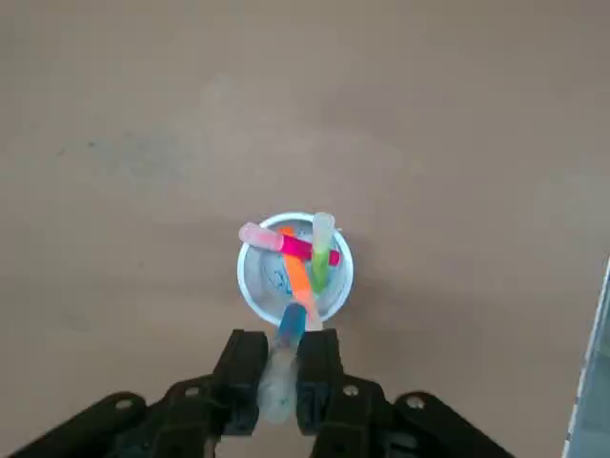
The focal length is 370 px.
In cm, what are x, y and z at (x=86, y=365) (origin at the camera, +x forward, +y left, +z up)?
(39.3, 23.8, -14.3)

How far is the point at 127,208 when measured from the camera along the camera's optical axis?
38.5 cm

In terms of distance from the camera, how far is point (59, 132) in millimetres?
385

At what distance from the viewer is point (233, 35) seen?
37.6 centimetres

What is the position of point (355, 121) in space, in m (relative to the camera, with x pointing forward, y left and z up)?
(0.375, -0.048, 0.113)

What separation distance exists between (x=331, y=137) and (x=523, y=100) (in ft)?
0.649

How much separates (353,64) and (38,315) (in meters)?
0.425

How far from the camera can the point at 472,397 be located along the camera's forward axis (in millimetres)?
381

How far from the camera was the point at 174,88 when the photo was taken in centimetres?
37.9

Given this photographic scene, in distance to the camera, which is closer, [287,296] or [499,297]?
[287,296]

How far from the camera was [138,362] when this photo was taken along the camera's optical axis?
39.1 cm

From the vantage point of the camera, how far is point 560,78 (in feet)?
1.204

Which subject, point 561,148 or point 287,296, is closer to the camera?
point 287,296

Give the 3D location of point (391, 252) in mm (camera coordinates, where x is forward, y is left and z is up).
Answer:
(379, -85, -20)

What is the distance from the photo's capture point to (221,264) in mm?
385

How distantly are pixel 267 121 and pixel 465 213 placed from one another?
223mm

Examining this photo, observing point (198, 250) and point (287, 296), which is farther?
point (198, 250)

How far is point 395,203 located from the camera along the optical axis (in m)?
0.377

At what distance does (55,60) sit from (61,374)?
1.094 feet

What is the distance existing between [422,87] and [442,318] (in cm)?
23.7

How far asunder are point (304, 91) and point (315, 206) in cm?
11.8
